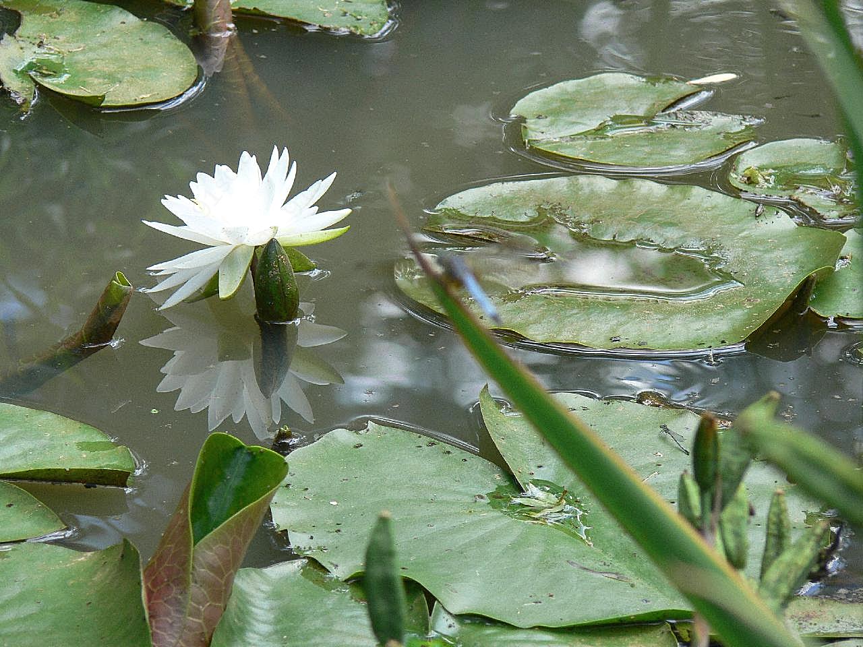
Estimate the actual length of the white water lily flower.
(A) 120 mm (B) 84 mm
A
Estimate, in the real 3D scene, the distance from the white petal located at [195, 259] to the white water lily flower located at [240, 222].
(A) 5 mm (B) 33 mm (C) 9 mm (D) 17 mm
B
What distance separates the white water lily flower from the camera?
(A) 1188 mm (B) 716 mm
B
